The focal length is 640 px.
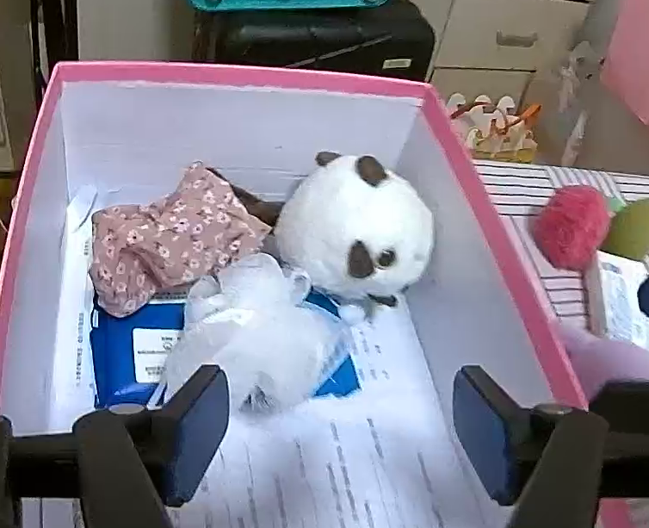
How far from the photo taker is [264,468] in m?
0.291

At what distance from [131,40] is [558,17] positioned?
87.2 centimetres

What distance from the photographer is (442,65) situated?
1.266 meters

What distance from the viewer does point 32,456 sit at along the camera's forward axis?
0.091 meters

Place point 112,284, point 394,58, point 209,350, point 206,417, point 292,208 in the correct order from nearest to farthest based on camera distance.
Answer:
point 206,417
point 209,350
point 112,284
point 292,208
point 394,58

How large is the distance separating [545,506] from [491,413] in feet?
0.165

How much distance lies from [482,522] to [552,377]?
92mm

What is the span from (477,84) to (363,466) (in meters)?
1.179

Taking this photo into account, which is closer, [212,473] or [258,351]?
[258,351]

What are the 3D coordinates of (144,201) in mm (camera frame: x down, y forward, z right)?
(-36, 369, -107)

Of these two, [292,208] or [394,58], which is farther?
[394,58]

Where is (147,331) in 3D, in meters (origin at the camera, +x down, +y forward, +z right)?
(0.033, 0.308, -0.087)

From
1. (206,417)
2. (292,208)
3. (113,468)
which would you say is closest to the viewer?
(113,468)

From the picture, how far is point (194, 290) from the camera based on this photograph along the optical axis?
0.944ft

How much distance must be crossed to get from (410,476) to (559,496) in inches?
9.32

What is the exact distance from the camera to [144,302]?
0.298 meters

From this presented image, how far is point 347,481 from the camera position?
29.4 cm

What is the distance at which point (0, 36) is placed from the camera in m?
1.063

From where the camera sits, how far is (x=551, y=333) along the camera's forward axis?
9.36 inches

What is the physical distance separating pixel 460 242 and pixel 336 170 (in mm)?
71

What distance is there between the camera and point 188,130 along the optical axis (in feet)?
1.112

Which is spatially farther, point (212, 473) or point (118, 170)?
point (118, 170)

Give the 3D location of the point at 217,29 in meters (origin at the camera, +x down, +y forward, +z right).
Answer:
(-0.329, 0.857, -0.152)
